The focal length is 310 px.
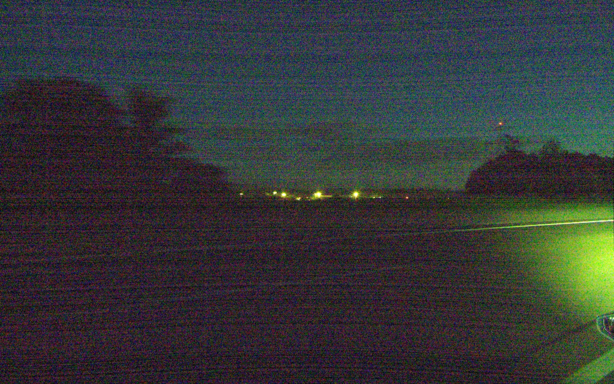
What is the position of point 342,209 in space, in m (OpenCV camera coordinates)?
(1.26, 0.56, 11.96)

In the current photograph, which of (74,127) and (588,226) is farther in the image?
(74,127)

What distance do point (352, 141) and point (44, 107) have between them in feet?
139

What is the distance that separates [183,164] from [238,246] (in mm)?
45170

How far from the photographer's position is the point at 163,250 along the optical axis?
7.58m

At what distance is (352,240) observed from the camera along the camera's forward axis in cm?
987

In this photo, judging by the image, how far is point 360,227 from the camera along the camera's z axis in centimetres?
1198

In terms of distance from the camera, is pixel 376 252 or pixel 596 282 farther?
pixel 376 252

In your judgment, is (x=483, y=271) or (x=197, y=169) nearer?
(x=483, y=271)

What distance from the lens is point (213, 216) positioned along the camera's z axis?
932 centimetres

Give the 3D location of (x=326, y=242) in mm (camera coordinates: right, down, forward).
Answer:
(522, 1377, 9376)

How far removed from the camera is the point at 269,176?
32.3 m

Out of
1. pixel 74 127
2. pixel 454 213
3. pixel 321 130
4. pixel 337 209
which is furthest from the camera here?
pixel 74 127

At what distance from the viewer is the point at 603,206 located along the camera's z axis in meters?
24.2

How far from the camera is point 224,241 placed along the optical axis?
896 cm

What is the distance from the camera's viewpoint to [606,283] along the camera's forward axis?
5.61 metres

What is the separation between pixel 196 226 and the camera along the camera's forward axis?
904 centimetres

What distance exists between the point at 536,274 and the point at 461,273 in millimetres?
1472

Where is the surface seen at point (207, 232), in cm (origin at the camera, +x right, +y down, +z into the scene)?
(-297, 106, 912)

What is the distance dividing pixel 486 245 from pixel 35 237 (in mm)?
11815

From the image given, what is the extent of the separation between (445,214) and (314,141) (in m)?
22.2

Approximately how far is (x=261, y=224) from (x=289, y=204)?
1.91 meters

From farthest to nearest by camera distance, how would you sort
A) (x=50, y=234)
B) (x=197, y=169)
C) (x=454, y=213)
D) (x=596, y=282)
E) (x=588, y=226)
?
(x=197, y=169) → (x=588, y=226) → (x=454, y=213) → (x=50, y=234) → (x=596, y=282)
